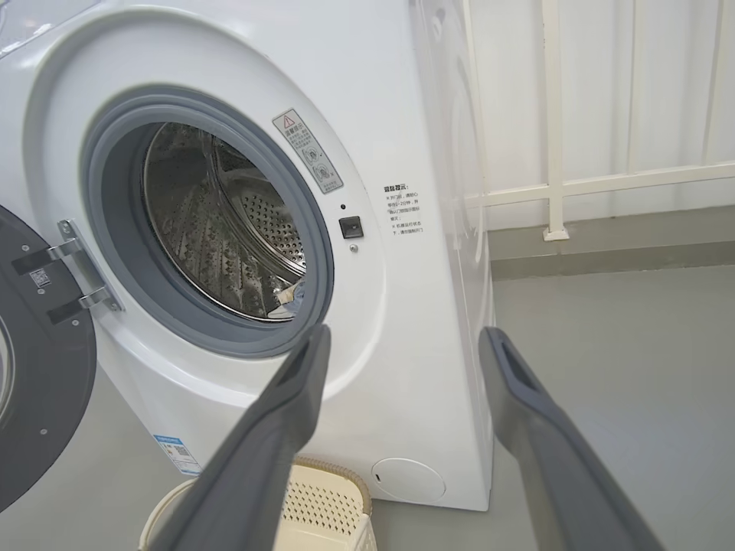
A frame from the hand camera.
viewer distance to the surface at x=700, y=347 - 26.4 inches.
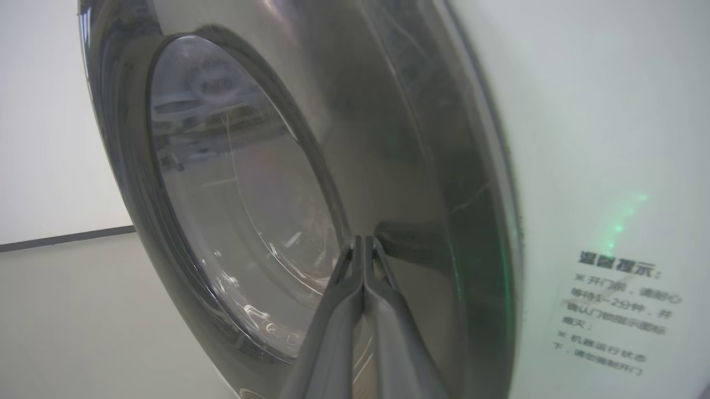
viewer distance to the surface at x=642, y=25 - 2.0 inches.
